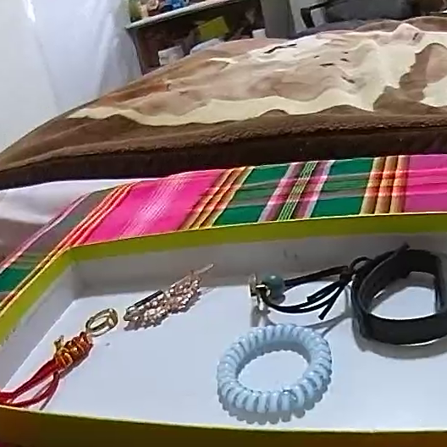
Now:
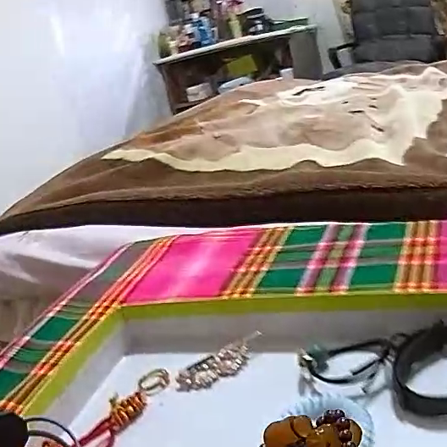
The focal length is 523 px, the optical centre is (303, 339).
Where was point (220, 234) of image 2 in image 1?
[180, 178]
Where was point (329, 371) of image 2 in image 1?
[285, 300]
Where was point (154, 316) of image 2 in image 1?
[105, 256]
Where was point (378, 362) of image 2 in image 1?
[338, 288]
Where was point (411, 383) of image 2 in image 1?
[375, 309]
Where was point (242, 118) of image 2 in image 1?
[211, 75]
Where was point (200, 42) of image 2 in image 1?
[170, 5]
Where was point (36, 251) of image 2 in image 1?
out of view
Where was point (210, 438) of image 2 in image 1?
[156, 375]
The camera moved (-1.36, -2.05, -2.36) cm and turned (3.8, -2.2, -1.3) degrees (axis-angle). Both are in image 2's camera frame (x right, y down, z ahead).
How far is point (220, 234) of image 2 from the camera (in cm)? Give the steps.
In image 1: (180, 178)
Lens distortion: too large to triangulate
Depth by eye ≈ 51.5 cm
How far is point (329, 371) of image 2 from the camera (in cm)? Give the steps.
In image 1: (285, 300)
Lens distortion: small
With the camera's turn undone = (285, 300) rotated by (-3.8, 2.2, 1.3) degrees = (306, 335)
Disparity in y = 335 − 371 = -36 px
Pixels from centre = 335 − 339 = -4 px
Depth = (focal length × move down − pixels from centre × move ahead) ÷ disparity = (523 × (-2.05) − (-4) × (-2.36)) ÷ (-36) = (-1072.15 − 9.44) ÷ (-36) = -1081.59 ÷ (-36) = 30.0 cm
